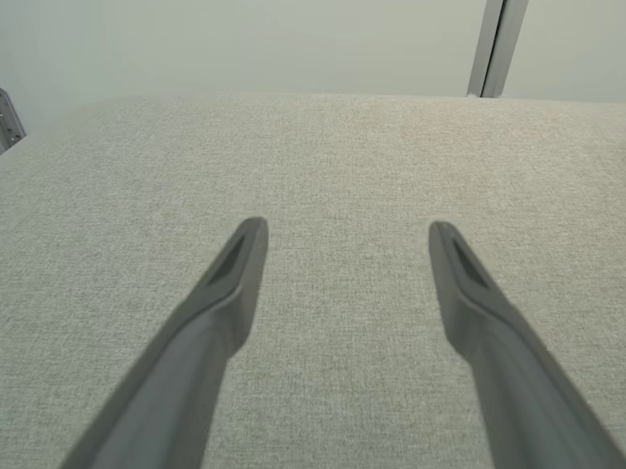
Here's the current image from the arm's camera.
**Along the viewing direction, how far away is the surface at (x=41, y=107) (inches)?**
Roughly 34.4 inches from the viewpoint.

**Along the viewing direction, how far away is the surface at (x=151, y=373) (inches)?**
Roughly 2.6 inches from the viewpoint.

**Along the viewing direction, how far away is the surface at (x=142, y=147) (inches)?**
Roughly 14.2 inches from the viewpoint.

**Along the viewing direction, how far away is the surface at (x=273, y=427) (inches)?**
Roughly 7.2 inches from the viewpoint.

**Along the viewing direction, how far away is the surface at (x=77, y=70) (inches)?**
Roughly 32.3 inches from the viewpoint.

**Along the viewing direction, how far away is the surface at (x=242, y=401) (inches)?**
Roughly 7.5 inches from the viewpoint.

